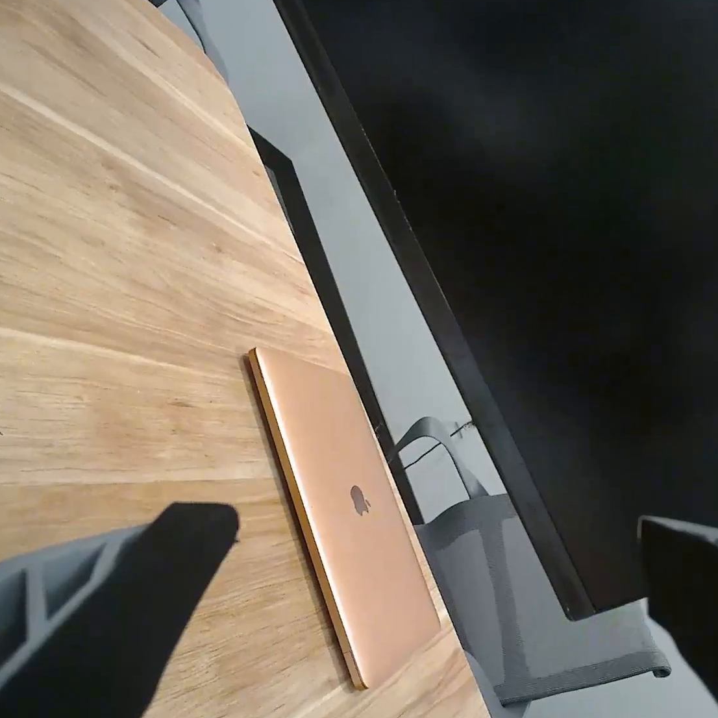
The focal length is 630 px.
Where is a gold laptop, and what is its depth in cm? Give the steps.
Location: (354, 524)
Endpoints: (297, 357), (402, 667)
Size in pixels = √((402 - 297)² + (667 - 357)²) = 327 px
Physical size ≈ 30.6 cm
Depth = focal length × physical size / size in pixels = 630 × 30.6 / 327 = 59.0 cm
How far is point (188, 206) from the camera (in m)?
0.59
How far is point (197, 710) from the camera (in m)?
0.33
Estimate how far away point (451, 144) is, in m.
0.30
